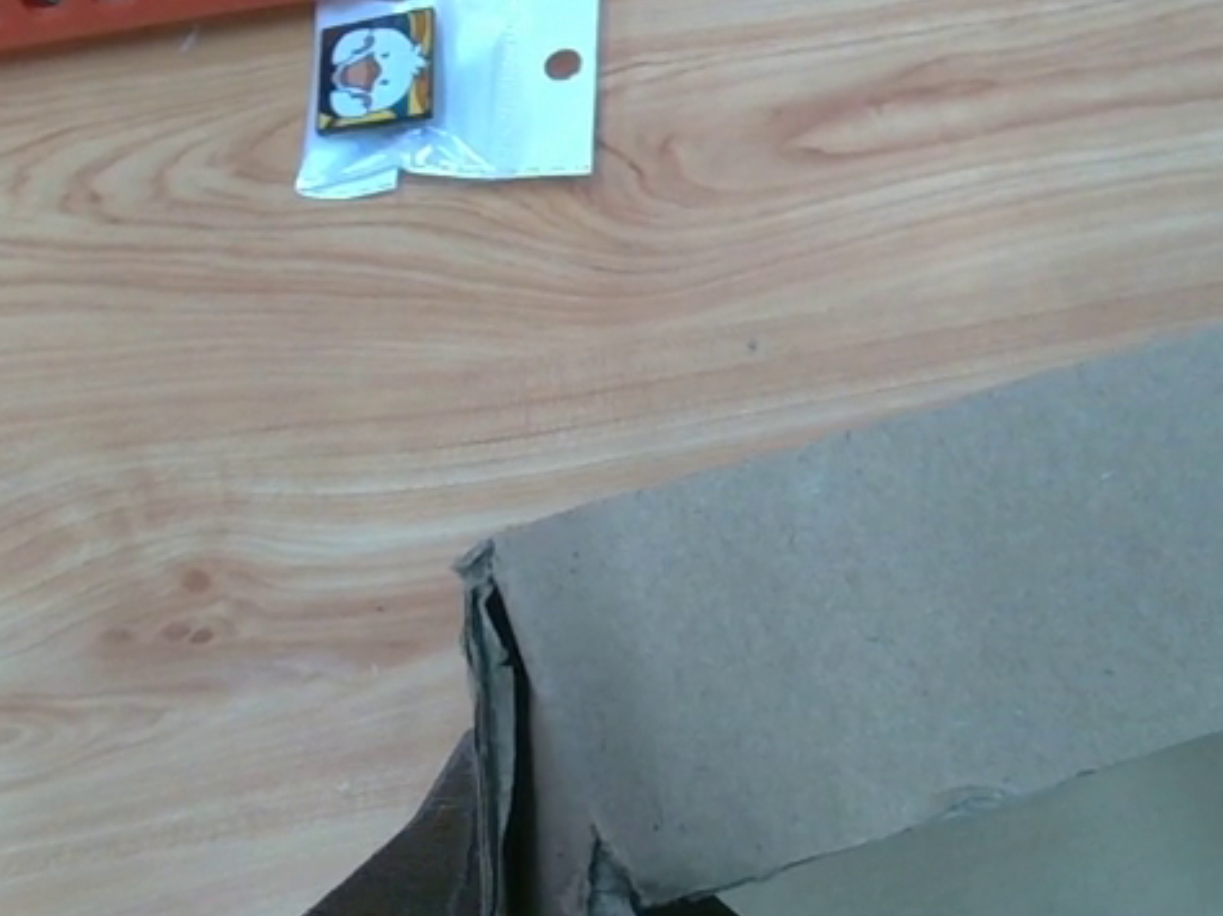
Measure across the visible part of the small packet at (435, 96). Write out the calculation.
Real size ≈ 6.1 cm
Endpoints: (313, 96), (597, 96)
Size in the image = 597 - 313 = 284 px
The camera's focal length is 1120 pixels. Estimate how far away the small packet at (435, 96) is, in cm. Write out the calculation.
Depth = focal length × real size / size in the image = 1120 × 6.1 / 284 = 24.1 cm
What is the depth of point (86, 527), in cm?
22.6
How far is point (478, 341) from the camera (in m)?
0.233
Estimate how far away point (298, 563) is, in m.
0.223
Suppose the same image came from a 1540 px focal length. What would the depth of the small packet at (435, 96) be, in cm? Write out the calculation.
Depth = focal length × real size / size in the image = 1540 × 6.1 / 284 = 33.1 cm
